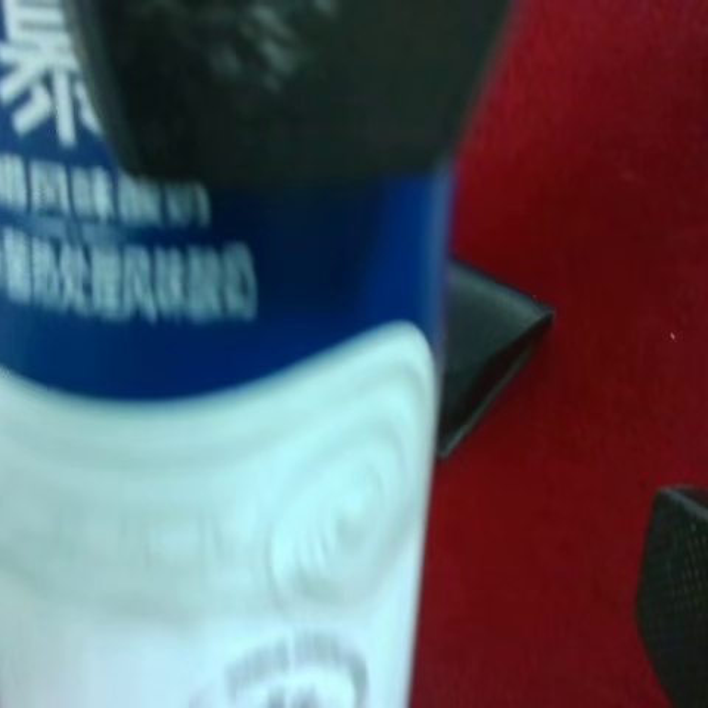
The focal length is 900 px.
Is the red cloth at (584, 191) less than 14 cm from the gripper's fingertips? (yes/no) no
